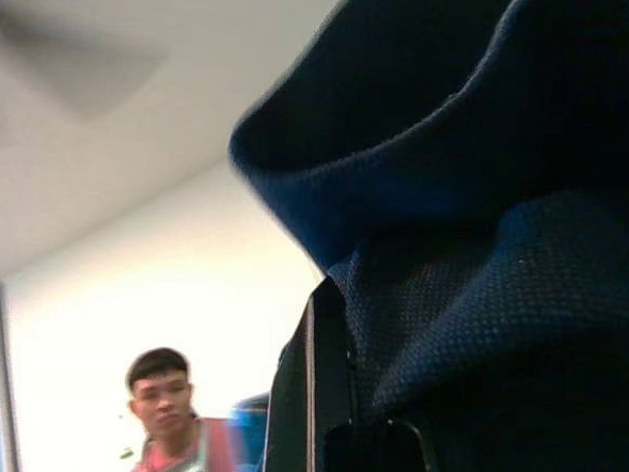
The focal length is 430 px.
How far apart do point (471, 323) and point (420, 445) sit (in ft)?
0.06

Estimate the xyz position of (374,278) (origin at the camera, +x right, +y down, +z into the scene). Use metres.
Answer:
(0.011, 0.008, 0.081)

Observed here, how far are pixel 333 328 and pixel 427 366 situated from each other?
0.02 meters

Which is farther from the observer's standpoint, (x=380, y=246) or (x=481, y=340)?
(x=380, y=246)

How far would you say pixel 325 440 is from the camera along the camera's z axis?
61mm

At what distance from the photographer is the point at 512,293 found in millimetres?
60

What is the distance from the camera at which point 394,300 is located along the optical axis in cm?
7.6

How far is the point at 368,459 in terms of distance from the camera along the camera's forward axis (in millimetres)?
62

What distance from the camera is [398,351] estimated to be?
0.07 meters

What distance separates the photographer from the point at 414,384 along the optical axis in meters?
0.06

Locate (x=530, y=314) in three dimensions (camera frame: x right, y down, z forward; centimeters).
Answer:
(2.9, 1.0, 5.7)

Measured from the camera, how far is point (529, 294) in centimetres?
5.9

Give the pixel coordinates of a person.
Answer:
[168, 419]

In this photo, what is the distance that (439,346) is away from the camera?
6.2 centimetres

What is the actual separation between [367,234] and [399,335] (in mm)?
25

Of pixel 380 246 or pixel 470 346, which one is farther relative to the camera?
pixel 380 246
